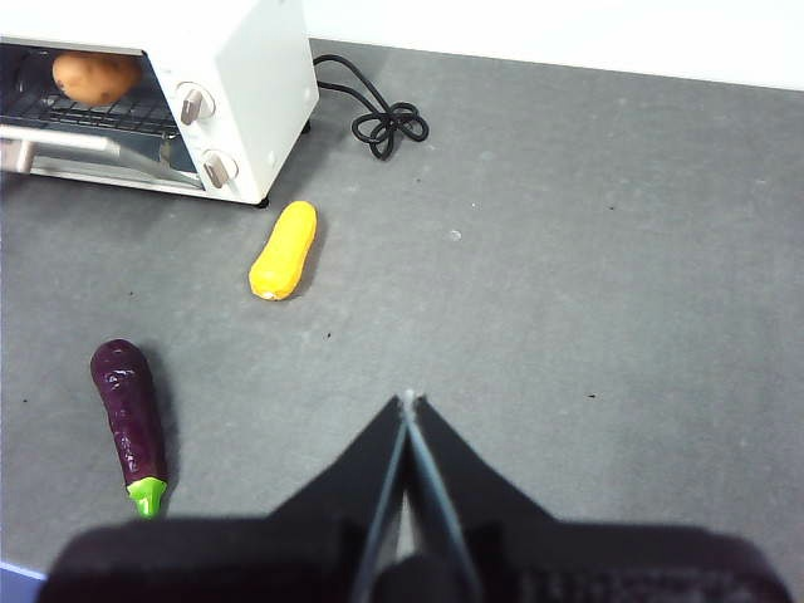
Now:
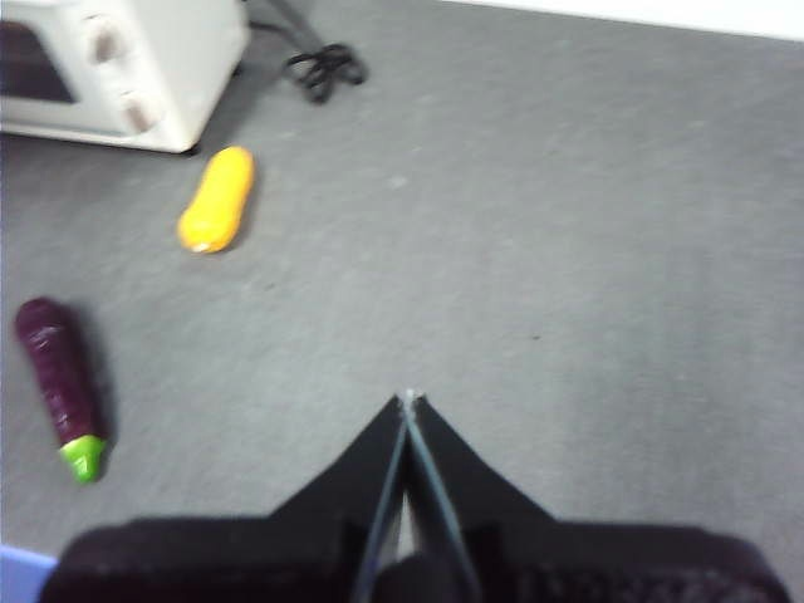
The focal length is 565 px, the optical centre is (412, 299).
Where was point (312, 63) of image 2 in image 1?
[377, 121]
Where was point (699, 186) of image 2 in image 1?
[764, 246]
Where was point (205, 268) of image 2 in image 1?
[269, 315]
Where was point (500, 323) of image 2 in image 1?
[555, 380]
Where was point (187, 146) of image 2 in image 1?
[258, 199]
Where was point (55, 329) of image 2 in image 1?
[129, 371]
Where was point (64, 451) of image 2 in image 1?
[128, 491]
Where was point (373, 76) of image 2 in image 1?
[435, 133]
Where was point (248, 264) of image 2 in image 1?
[308, 312]
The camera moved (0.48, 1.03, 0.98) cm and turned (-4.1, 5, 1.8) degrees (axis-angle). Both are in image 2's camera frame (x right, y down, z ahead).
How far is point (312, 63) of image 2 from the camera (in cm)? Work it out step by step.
Same point in image 1: (377, 121)
Lens distortion: small
Corrected for the turn = (377, 121) rotated by (4.1, -5, -1.8) degrees = (319, 75)
Shift in y = 75 - 63 = 12 px
Pixels from centre = 75 - 299 = -224 px
Depth = (focal length * move down - pixels from centre * move ahead) / shift = (565 * 1.03 - (-224) * 0.98) / 12 = (581.95 - (-219.52)) / 12 = 801.47 / 12 = 66.8 cm
